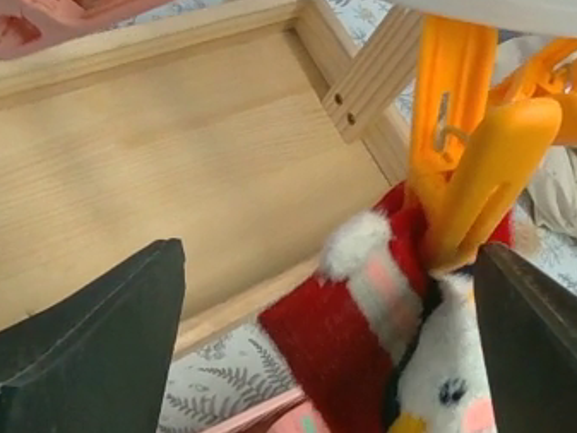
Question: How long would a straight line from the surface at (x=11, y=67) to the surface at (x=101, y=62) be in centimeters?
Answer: 6.7 centimetres

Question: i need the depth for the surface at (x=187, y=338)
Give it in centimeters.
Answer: 48.5 centimetres

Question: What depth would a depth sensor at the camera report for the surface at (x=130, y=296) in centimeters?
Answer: 11.3 centimetres

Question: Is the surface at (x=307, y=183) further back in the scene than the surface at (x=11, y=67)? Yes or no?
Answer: Yes

